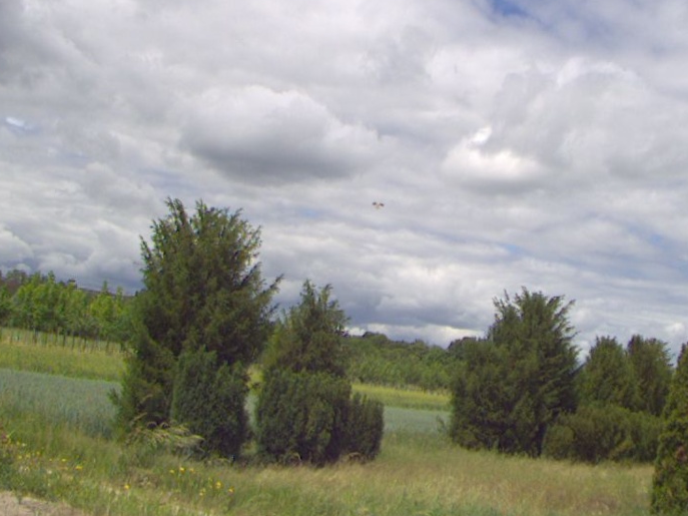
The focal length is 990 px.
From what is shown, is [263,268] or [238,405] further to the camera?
[263,268]

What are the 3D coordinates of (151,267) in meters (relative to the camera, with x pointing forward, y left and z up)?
(21.55, 4.16, -0.21)

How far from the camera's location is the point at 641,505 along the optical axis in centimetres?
2067

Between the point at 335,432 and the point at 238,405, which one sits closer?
the point at 238,405

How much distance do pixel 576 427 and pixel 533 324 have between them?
3741 mm

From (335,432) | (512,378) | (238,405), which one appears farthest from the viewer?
(512,378)

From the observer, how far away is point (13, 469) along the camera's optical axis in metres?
7.85

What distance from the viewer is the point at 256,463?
67.8 ft

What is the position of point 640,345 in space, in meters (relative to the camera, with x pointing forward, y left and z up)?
(43.15, -13.08, -3.70)

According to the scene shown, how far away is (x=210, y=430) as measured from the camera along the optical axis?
18.5 meters

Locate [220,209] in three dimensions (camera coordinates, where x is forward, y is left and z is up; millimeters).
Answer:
(21611, 2641, 974)

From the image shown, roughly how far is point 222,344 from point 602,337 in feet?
78.4

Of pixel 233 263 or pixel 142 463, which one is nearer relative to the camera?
pixel 142 463

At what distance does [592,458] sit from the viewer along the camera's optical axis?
34.0 metres

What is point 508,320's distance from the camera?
1312 inches

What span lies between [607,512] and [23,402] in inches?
507

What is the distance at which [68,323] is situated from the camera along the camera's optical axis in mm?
79763

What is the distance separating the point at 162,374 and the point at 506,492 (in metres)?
7.47

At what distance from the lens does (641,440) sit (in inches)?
1462

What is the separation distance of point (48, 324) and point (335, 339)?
59.7 metres

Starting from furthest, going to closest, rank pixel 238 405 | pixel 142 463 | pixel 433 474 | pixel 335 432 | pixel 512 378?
pixel 512 378 → pixel 335 432 → pixel 433 474 → pixel 238 405 → pixel 142 463

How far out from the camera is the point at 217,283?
20930 mm

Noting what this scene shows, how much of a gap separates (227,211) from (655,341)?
2861 cm
